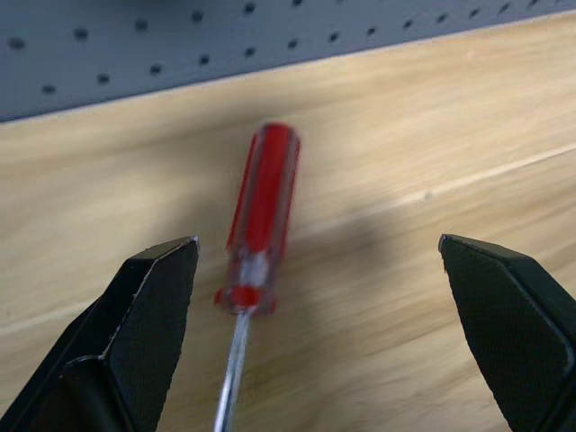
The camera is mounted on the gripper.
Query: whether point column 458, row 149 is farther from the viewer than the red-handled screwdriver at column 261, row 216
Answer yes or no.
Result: Yes
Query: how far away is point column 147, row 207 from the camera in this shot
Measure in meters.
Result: 0.162 meters
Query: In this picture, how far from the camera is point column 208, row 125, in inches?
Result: 7.3 inches
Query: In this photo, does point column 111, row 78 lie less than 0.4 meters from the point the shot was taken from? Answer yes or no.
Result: Yes
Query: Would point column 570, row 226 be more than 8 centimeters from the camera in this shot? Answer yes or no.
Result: Yes
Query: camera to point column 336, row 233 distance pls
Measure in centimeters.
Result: 16.6 centimeters
